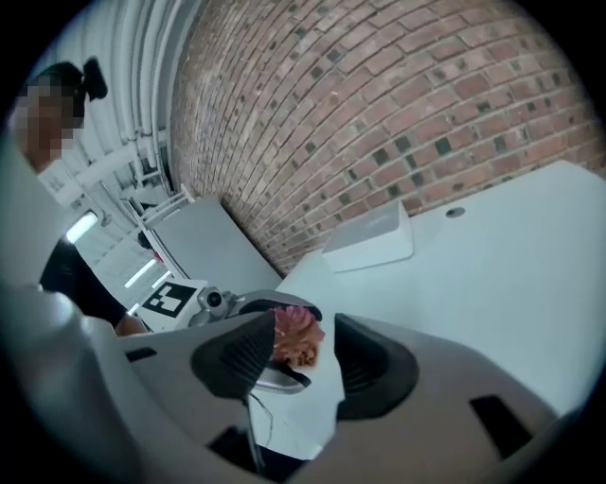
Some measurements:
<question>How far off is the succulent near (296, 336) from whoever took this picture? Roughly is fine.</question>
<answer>11 cm</answer>
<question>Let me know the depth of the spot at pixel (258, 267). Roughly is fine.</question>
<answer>104 cm</answer>
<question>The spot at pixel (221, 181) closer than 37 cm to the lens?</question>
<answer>Nope</answer>
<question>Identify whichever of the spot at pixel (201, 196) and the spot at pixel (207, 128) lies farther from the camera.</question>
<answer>The spot at pixel (201, 196)</answer>
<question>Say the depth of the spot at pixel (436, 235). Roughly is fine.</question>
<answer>28 cm</answer>
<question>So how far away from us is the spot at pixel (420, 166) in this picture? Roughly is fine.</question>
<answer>32 cm</answer>
